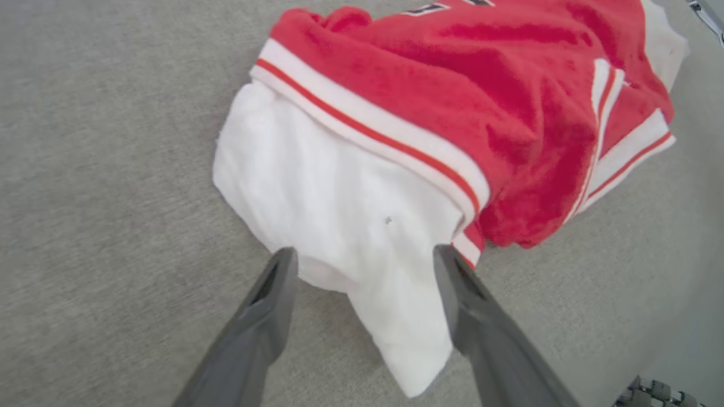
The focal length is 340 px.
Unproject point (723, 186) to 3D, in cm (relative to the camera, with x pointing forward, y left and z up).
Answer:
(28.4, -32.9, 1.6)

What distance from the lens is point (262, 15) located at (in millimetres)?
189

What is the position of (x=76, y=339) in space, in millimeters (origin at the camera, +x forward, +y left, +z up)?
(124, 106, -51)

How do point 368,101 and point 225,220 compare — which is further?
point 225,220

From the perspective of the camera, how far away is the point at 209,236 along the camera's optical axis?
0.480 feet

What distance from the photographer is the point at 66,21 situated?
0.162 meters

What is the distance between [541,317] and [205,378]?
18.6 centimetres

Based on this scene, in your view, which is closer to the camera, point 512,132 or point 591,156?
point 512,132

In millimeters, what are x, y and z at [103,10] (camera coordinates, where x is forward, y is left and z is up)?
(169, 131, 98)

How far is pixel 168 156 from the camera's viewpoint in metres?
0.152

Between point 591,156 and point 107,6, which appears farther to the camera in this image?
point 107,6

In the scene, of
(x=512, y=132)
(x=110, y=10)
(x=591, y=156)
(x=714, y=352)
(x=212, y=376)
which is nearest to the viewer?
(x=212, y=376)

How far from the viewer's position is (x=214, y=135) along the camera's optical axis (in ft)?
0.524

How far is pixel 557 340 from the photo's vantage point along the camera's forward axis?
0.622ft

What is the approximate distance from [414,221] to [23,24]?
0.209m

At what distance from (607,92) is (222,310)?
200 mm

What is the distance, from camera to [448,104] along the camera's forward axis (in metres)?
0.122

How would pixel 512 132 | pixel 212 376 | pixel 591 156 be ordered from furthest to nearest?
1. pixel 591 156
2. pixel 512 132
3. pixel 212 376

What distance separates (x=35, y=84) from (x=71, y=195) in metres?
0.059

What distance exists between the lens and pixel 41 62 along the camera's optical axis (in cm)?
15.2

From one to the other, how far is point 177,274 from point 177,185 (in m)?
0.039

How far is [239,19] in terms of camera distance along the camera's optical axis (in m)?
0.185

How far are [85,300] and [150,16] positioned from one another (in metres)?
0.141
